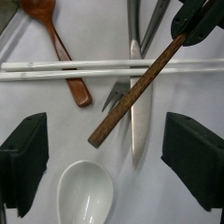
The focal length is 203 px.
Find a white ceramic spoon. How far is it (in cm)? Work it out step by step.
Location: (87, 191)
Opposite edges: (57, 191), (113, 191)
Apparent size = 113 − 57 = 56 px
True size ≈ 4.3 cm
Depth = focal length × true size / apparent size = 203 × 4.3 / 56 = 15.6 cm
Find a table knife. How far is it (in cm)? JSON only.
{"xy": [141, 112], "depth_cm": 17.5}
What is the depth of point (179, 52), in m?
0.21
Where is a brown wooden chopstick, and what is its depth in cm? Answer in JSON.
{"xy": [134, 91], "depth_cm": 11.1}
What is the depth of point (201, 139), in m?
0.07
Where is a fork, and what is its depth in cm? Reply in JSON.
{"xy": [116, 95], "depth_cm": 19.7}
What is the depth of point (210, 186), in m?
0.07
